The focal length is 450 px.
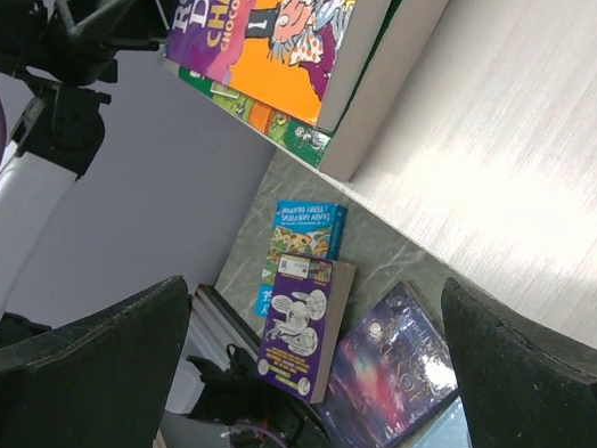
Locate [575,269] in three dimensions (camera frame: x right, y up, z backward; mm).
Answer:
(93, -15, -142)

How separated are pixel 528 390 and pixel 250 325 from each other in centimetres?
75.3

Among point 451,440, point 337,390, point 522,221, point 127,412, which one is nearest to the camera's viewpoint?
point 127,412

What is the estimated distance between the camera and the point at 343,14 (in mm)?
193

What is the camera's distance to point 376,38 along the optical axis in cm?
20.3

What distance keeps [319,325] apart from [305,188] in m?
0.259

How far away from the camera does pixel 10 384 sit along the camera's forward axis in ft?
0.230

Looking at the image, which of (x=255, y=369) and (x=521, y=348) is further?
(x=255, y=369)

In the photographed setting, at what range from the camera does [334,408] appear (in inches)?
23.69

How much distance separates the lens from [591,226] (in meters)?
0.142

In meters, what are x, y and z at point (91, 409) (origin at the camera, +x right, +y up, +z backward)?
(-0.042, -0.038, -0.092)

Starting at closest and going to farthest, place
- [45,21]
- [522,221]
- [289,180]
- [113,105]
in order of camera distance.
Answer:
[522,221], [45,21], [113,105], [289,180]

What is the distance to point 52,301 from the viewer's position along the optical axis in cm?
78.2

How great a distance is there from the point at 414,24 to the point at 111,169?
0.655 m

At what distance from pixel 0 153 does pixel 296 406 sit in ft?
1.616

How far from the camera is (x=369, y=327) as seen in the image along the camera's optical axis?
0.591 m

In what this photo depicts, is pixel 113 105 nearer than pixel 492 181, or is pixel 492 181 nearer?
pixel 492 181

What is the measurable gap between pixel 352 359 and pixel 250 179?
17.34 inches

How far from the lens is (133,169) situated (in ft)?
2.534

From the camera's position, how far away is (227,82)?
0.268 meters

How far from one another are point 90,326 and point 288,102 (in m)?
0.149

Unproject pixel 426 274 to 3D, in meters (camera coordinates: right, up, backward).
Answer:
(0.167, -0.065, -0.571)

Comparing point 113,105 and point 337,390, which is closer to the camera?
point 337,390
